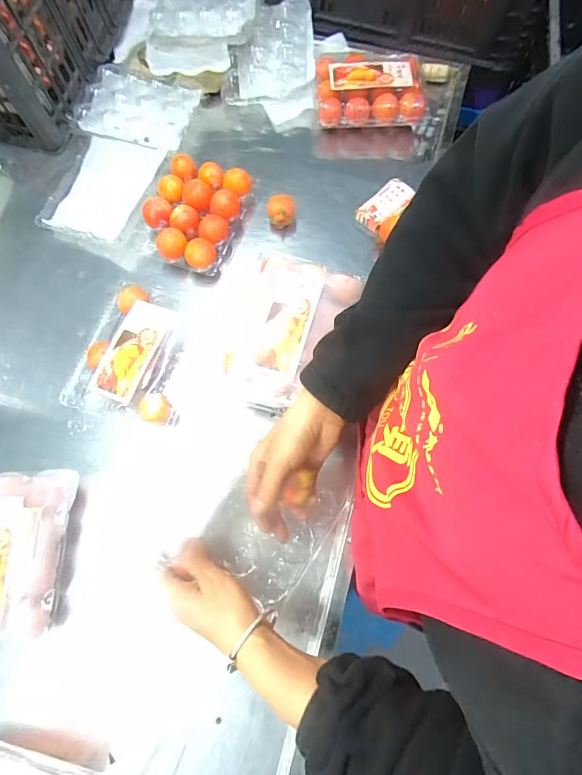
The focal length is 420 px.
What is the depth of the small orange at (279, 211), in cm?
66.4
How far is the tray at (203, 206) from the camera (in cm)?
65.8
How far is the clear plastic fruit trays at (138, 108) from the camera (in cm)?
73.7
